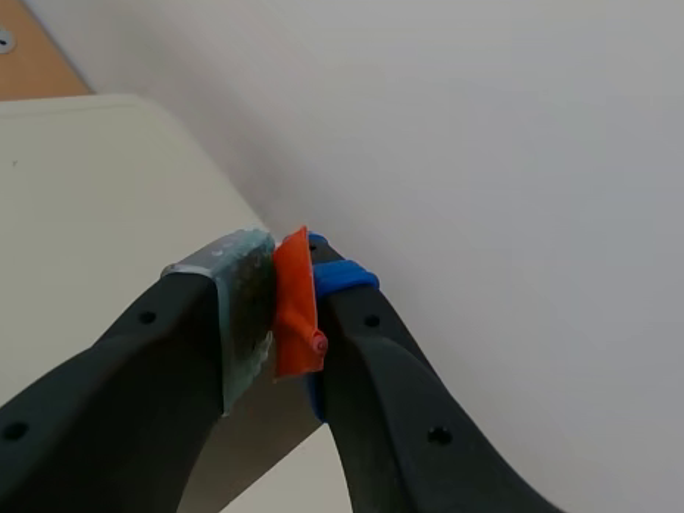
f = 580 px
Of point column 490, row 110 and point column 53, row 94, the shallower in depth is point column 490, row 110.
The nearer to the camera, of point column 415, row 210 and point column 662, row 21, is point column 662, row 21.
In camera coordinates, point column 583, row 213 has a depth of 22.2 in.
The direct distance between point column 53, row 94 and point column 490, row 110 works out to 25.5 in.
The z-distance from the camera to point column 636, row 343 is 22.9 in.
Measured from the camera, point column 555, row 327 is 24.3 in away.
